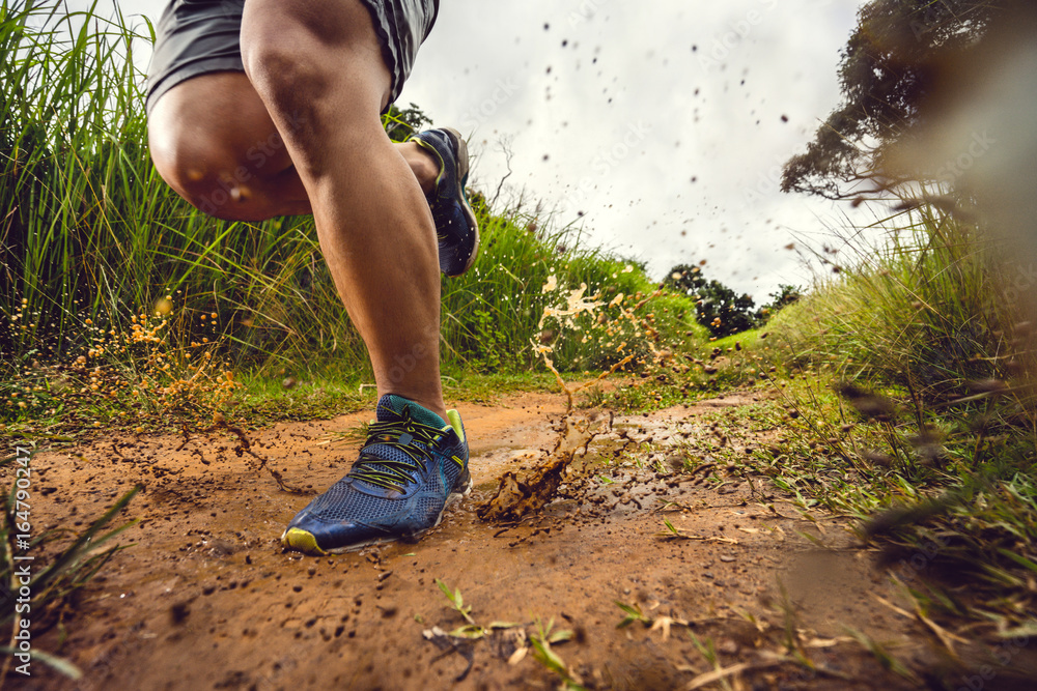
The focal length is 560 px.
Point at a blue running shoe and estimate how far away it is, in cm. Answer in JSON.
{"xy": [389, 483], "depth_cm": 66.7}
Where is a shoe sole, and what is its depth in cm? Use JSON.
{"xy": [314, 549], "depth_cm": 60.3}
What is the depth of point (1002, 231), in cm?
69.8
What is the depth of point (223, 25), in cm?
87.1
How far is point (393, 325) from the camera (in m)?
0.677
